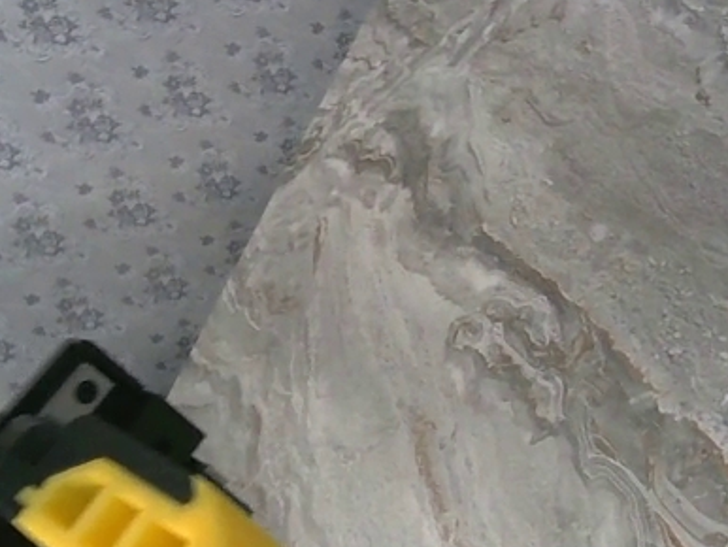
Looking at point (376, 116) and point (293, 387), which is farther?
point (376, 116)

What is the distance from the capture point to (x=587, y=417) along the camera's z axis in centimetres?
35.9

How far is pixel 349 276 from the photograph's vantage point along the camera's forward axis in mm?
555

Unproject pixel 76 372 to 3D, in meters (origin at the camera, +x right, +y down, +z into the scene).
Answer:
(-0.072, 0.025, 0.181)

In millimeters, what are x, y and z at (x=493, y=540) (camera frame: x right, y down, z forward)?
(67, 138, 374)

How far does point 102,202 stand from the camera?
682 mm

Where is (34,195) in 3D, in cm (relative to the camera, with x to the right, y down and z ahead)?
(-29.1, -6.9, 65.0)

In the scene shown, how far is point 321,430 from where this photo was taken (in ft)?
1.691

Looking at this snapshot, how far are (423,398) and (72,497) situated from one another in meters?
0.325

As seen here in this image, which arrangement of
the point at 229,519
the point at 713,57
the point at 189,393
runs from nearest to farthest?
1. the point at 229,519
2. the point at 713,57
3. the point at 189,393

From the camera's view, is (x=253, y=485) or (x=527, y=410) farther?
(x=253, y=485)

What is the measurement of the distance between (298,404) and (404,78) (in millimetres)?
268

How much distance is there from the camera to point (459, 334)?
1.463 ft

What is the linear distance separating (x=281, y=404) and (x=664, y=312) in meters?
0.309

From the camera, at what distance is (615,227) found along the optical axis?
15.22 inches

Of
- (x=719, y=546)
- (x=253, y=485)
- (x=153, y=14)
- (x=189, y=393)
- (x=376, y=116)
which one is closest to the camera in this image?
(x=719, y=546)

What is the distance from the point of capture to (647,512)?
31.9 centimetres

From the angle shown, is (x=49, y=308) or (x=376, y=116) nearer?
(x=376, y=116)

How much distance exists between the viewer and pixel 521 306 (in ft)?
1.369

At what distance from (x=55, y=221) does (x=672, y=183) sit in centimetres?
52.5

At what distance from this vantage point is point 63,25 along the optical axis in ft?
2.015

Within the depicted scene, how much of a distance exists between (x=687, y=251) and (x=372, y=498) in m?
0.235

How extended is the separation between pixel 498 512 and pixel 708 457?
113 millimetres
